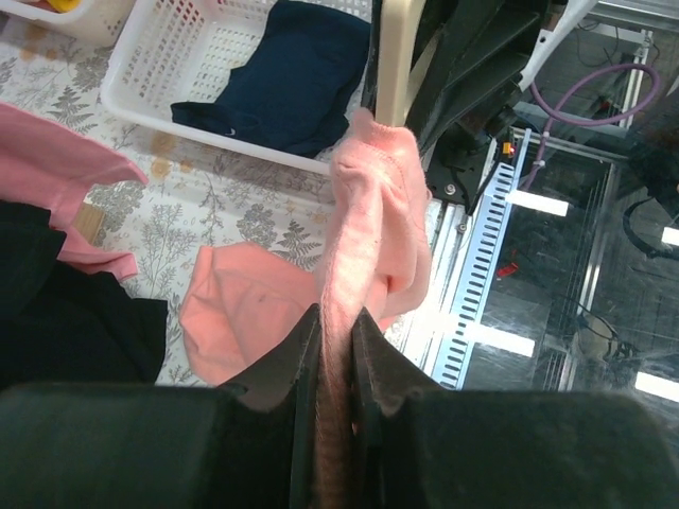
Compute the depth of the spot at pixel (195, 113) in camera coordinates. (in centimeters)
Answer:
55.1 centimeters
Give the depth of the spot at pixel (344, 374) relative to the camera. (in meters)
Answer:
0.115 meters
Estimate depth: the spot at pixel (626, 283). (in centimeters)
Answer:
51.8 centimeters
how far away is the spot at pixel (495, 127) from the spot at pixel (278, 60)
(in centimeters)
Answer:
32.0 centimeters
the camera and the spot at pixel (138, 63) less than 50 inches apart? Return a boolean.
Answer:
true
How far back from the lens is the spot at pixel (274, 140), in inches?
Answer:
20.3 inches
